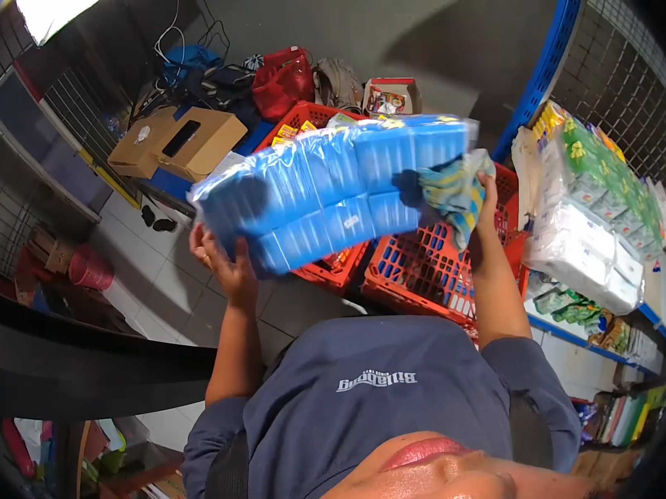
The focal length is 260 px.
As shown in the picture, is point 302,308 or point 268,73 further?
point 302,308

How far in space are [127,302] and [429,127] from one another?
1.810 metres

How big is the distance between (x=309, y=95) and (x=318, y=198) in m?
0.536

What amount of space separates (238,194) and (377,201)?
0.210m

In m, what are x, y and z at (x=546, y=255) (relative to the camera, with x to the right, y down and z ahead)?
(0.369, 0.015, 0.325)

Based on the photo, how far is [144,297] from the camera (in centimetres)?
127.6

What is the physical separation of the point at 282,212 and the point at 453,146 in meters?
0.263

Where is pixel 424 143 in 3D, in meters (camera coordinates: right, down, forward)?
(0.127, -0.144, 0.314)

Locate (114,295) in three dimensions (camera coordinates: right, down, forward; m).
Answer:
(-1.455, 0.332, 1.224)

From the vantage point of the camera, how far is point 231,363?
0.341m

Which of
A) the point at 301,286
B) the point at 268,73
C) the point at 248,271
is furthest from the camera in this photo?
the point at 301,286

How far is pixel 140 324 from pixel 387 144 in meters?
1.691

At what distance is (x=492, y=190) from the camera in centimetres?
32.6

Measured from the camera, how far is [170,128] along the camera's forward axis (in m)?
0.720

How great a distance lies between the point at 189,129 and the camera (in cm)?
71.7

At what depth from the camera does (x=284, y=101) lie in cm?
71.4

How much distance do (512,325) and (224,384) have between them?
44.5cm

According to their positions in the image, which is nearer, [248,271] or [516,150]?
[248,271]

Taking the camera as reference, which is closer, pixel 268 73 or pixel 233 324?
pixel 233 324

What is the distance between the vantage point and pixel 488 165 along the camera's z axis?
0.330 meters

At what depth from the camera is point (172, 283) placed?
4.341 feet

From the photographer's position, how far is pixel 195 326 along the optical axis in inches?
49.83

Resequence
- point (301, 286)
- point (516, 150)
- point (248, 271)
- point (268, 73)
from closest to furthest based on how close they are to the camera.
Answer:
point (248, 271) < point (516, 150) < point (268, 73) < point (301, 286)
